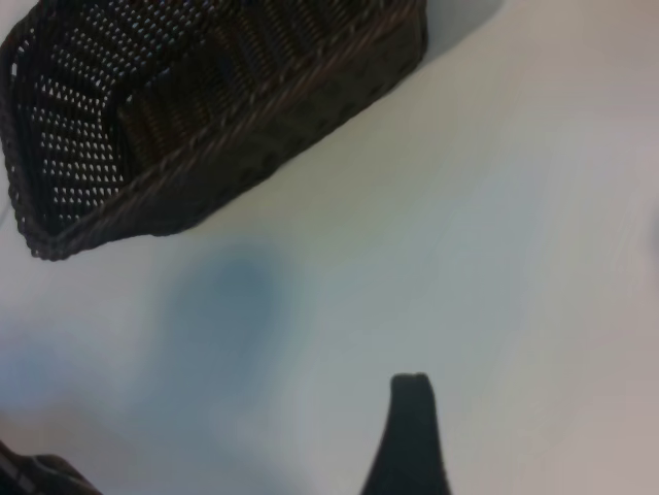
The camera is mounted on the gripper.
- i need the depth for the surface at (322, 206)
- approximately 391 mm
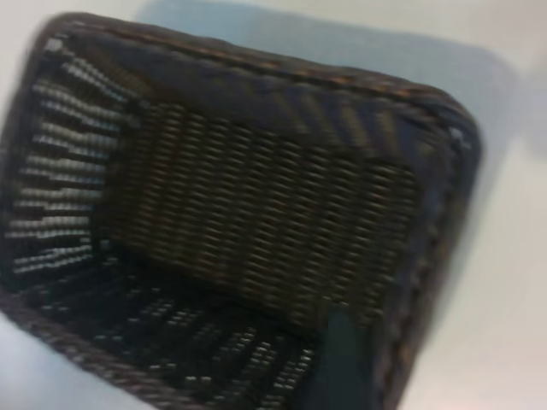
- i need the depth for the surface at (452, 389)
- approximately 287 mm
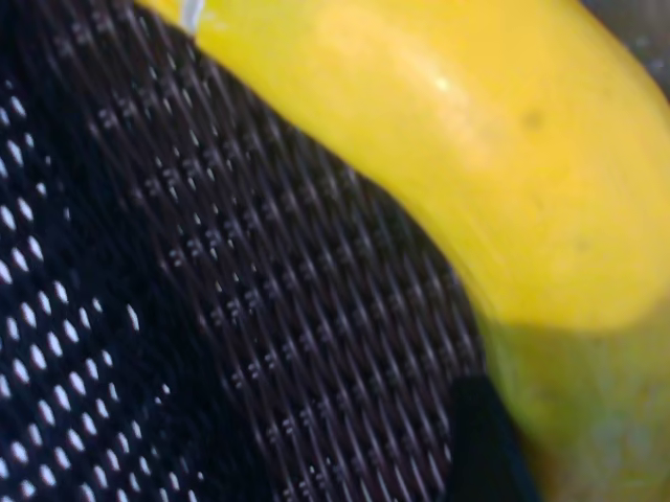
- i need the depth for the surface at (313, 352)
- approximately 227 mm
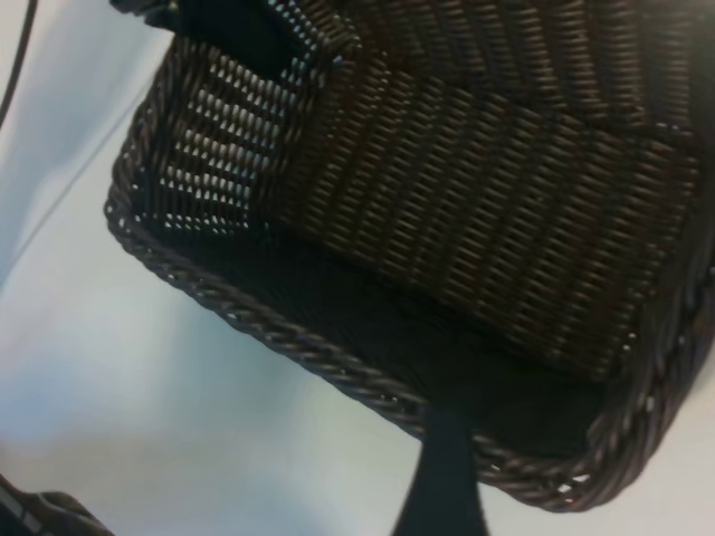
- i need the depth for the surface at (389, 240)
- approximately 334 mm
